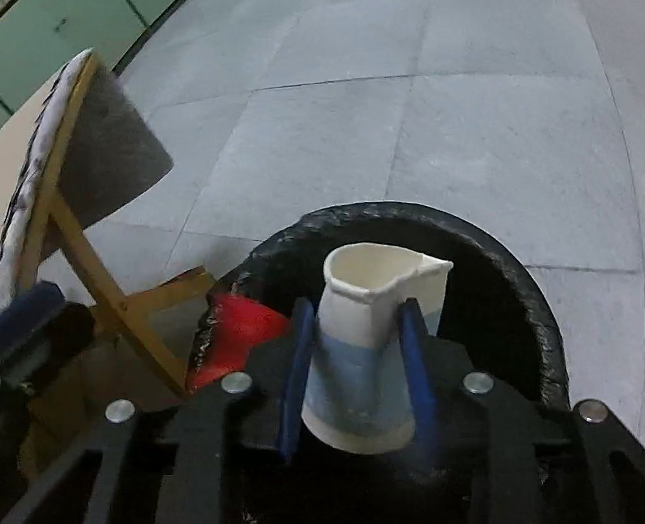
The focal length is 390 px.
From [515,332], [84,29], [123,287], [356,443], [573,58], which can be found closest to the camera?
[356,443]

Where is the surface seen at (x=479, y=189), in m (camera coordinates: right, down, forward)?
(0.286, -0.130, 0.657)

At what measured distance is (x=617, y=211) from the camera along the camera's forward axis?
526 millimetres

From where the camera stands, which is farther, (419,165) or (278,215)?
(278,215)

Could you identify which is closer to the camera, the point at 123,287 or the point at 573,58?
the point at 573,58

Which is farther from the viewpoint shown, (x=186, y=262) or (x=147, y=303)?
(x=186, y=262)

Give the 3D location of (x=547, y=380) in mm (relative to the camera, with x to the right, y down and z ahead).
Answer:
(160, 92, 238)

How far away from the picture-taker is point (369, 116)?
0.84 meters

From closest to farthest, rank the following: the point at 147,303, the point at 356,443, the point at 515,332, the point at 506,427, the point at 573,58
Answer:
the point at 506,427
the point at 356,443
the point at 515,332
the point at 147,303
the point at 573,58

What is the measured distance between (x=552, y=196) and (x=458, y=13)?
2.278ft

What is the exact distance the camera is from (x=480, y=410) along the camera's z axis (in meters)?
0.07

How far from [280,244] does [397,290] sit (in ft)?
0.91

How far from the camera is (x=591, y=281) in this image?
0.51m

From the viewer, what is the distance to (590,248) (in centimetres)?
52.7

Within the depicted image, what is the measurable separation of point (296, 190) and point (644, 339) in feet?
2.39

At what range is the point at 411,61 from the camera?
2.889 ft

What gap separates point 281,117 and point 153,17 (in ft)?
5.35

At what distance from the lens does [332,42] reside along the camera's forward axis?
104.7cm

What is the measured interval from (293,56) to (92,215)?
78.9cm

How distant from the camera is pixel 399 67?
2.903 feet

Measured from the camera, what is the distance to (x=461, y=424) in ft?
0.23

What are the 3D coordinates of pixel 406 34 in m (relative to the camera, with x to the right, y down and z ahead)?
(0.231, -0.640, 0.941)

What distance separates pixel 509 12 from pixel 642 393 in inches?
40.19
